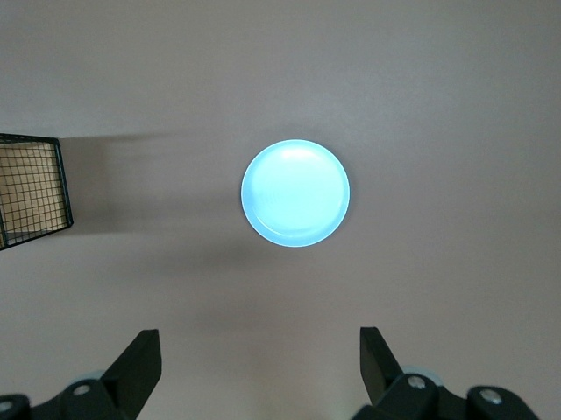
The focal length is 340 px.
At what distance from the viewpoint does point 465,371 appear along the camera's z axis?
2.142 feet

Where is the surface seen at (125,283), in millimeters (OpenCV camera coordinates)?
(-296, 135, 636)

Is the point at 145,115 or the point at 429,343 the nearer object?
the point at 145,115

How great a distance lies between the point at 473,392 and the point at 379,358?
31mm

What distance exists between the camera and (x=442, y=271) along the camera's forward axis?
0.616 m

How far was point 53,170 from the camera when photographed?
58.4 cm

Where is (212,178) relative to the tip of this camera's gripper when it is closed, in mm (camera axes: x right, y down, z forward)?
(-112, -117, 432)

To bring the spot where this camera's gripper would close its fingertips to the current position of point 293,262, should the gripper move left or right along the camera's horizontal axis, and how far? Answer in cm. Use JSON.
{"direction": "right", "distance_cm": 3.0}

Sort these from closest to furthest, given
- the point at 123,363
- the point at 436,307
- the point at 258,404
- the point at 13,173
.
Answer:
the point at 123,363
the point at 13,173
the point at 436,307
the point at 258,404

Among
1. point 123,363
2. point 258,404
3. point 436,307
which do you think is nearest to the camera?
point 123,363

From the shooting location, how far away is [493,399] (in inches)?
3.65

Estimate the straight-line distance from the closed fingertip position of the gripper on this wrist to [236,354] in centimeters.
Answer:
54.8

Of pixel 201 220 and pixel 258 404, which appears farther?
pixel 258 404

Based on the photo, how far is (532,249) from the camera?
60.4 cm

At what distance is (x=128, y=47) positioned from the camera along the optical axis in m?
0.558

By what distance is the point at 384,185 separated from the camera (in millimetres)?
590

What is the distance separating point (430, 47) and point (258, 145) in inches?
12.73

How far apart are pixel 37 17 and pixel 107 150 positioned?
237mm

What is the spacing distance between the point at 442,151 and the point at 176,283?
0.531 m

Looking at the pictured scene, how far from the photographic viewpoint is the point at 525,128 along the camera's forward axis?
565 mm

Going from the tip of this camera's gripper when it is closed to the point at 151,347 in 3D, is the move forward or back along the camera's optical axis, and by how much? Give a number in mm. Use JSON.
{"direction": "back", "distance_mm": 25}

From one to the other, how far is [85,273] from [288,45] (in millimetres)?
552

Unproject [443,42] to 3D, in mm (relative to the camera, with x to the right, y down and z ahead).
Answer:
(259, -274, 543)

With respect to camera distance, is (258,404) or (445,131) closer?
(445,131)

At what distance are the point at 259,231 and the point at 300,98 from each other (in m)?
0.237

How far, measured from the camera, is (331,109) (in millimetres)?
568

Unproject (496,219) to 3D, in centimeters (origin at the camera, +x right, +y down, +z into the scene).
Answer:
(37.8, 1.4, 59.5)
